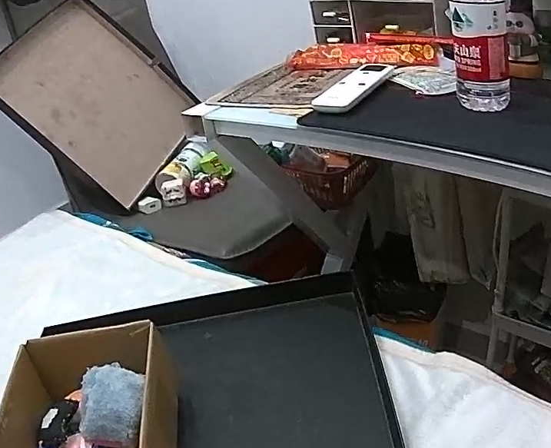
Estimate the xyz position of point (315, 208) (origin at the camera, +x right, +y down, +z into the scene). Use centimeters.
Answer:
(6.5, -2.6, 93.5)

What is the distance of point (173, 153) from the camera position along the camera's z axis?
1189 mm

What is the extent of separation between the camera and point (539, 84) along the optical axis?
655 mm

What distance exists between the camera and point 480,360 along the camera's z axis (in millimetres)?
1147

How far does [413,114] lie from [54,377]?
1.578 feet

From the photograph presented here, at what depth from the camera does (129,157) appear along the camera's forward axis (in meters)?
1.11

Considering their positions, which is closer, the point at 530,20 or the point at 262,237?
the point at 530,20

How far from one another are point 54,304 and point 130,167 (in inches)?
15.41

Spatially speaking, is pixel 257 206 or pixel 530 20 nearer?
pixel 530 20

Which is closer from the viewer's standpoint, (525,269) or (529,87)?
(529,87)

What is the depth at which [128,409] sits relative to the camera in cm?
46.5

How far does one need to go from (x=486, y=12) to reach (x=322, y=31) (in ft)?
1.30

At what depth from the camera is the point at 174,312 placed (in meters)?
0.69

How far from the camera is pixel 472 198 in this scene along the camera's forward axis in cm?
85.4

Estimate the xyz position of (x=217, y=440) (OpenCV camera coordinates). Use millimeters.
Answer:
(-55, 210, 526)

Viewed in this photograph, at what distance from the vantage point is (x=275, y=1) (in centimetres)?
110.7

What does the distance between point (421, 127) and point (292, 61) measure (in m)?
0.31
